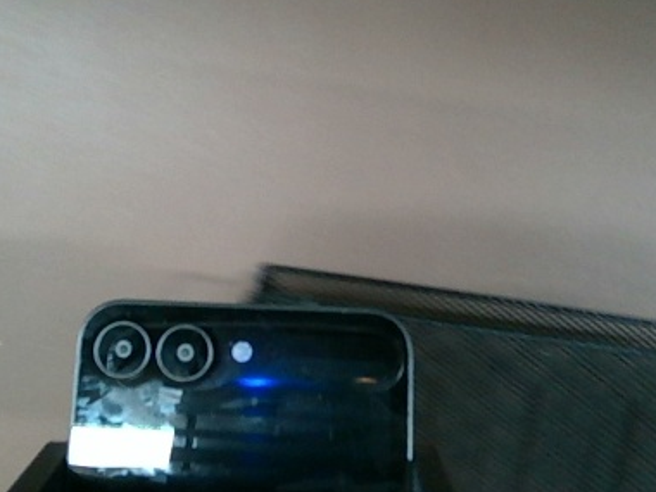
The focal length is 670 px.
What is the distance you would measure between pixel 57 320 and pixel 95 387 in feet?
0.662

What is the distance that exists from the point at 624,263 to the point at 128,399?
0.274 metres

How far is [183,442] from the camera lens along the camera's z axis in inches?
5.75

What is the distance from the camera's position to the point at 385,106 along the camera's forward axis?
32.4cm

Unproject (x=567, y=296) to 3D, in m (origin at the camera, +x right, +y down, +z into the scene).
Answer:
(0.119, 0.025, 0.341)

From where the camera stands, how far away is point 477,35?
322 mm

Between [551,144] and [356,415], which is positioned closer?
[356,415]

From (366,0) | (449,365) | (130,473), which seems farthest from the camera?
(449,365)

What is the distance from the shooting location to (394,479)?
0.483ft

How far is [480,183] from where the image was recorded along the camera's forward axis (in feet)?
1.087

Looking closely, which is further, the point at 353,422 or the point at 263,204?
the point at 263,204

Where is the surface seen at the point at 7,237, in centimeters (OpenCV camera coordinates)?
(-15.9, -0.4, 32.3)

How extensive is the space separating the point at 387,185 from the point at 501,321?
0.292ft

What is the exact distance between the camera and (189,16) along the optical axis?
0.313 metres

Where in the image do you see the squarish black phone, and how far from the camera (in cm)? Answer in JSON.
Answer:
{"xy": [240, 460], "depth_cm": 14.6}

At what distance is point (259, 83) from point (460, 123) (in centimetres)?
9.9

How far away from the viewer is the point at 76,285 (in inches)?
12.91

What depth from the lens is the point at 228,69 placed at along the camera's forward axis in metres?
0.317
